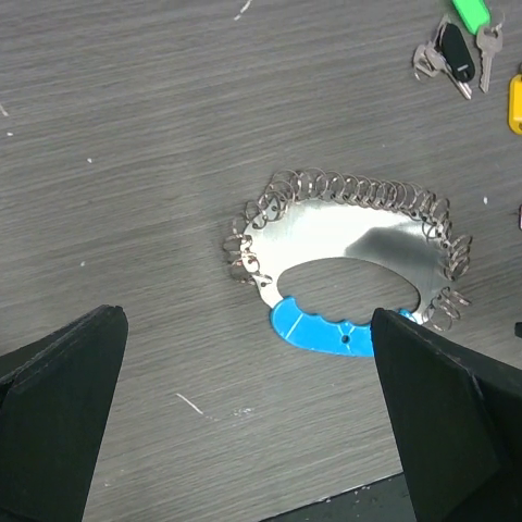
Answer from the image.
Which way should the yellow-tagged key near x=521, y=103 be pushed to move it toward the middle of the photo, left or right?
(A) left
(B) right
Answer: A
When a scanner sweeps this picture from top to bottom, does it reach the yellow-tagged key near x=521, y=103 later than the green-tagged key near x=475, y=15?
(A) no
(B) yes
Answer: B
If you slide a sheet of paper up over the printed photo from its bottom edge, which of the yellow-tagged key near x=521, y=103 or the green-tagged key near x=475, y=15 gets hidden first?
(A) the green-tagged key
(B) the yellow-tagged key
Answer: B
